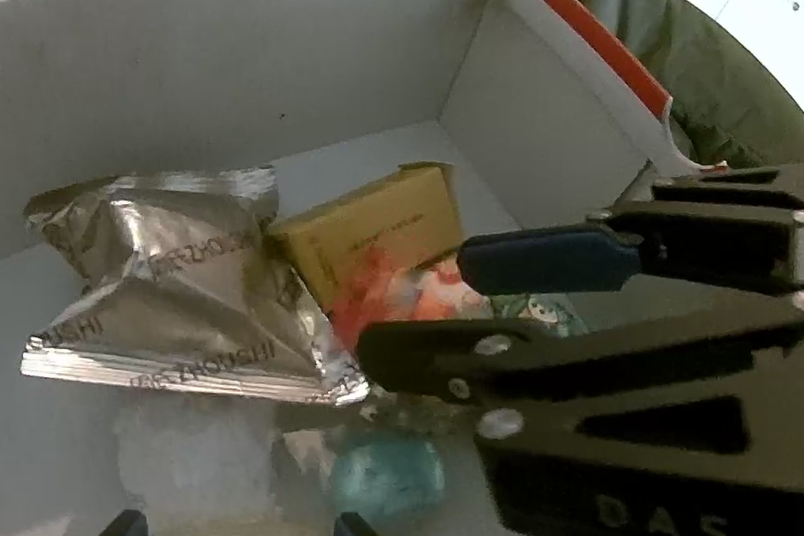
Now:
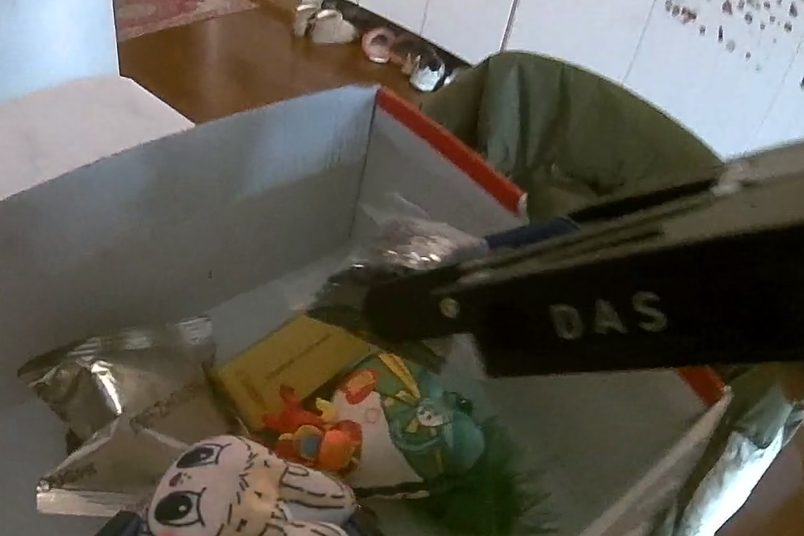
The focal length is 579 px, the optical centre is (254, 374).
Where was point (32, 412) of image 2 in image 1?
[41, 262]
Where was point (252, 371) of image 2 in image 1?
[322, 237]
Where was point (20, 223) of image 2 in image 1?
[54, 20]
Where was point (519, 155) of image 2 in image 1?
hidden
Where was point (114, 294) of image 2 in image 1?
[159, 125]
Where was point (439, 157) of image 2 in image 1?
[571, 35]
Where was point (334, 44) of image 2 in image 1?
out of view
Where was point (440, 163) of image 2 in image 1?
[570, 41]
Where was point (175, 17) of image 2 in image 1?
out of view
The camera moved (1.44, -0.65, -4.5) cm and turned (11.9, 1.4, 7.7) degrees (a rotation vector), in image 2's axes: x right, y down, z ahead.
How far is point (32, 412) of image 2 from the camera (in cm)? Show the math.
In image 1: (41, 262)
Lens distortion: too large to triangulate
Depth ≈ 25.3 cm
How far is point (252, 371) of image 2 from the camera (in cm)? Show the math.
In image 1: (322, 237)
Lens distortion: small
Without the rotation = (322, 237) rotated by (-11.9, -1.4, -7.7) degrees = (296, 353)
Disparity in x = 296 − 252 = 44 px
Pixels from centre = 296 − 254 = 42 px
Depth = (focal length × move right − pixels from centre × move ahead) / disparity = (579 × 1.44 − 42 × (-4.5)) / 44 = (833.76 − (-189)) / 44 = 1022.76 / 44 = 23.2 cm
